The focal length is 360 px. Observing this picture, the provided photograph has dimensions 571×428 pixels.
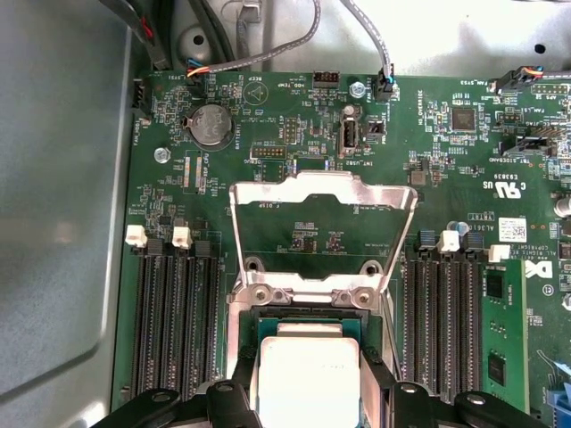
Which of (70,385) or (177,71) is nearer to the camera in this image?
(70,385)

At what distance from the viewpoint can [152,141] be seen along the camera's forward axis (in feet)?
0.570

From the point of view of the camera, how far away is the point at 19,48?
10.6cm

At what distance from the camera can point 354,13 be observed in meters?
0.120

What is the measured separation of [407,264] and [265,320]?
0.070 meters

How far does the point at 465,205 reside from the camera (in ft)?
0.550

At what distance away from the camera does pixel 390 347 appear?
161 millimetres

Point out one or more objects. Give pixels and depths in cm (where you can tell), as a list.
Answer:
- cpu cover (322, 184)
- green circuit board (294, 126): 17.3 cm

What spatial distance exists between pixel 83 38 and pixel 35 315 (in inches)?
4.14

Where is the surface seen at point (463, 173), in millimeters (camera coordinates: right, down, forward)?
(86, -22, 169)

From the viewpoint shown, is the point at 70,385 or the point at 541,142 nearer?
the point at 70,385

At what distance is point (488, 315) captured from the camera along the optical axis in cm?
15.2

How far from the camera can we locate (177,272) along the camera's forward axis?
6.42 inches

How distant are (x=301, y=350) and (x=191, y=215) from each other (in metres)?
0.080

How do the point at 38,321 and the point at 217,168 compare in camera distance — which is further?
the point at 217,168

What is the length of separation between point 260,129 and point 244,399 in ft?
0.396

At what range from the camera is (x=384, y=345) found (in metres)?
0.161

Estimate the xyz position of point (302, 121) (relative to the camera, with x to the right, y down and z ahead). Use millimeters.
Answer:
(9, -48, 173)
